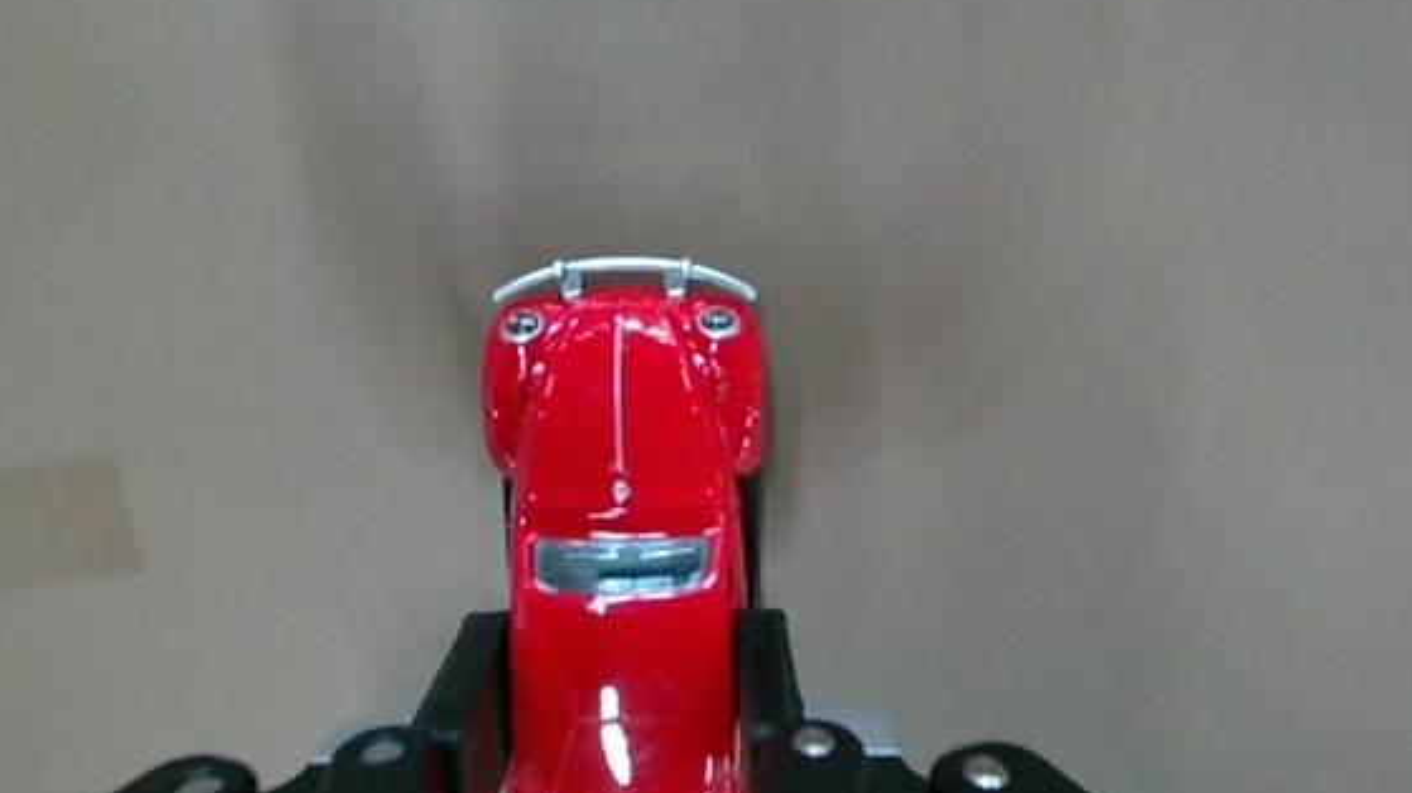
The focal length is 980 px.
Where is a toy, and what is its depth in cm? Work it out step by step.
Location: (620, 385)
Endpoints: (512, 574), (749, 570)
Apparent size = sqrt((749 - 512)^2 + (574 - 570)^2) = 237 px
True size: about 3.5 cm
Depth = focal length * true size / apparent size = 980 * 3.5 / 237 = 14.5 cm
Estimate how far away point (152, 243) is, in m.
0.167
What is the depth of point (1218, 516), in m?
0.176
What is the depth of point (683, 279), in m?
0.160
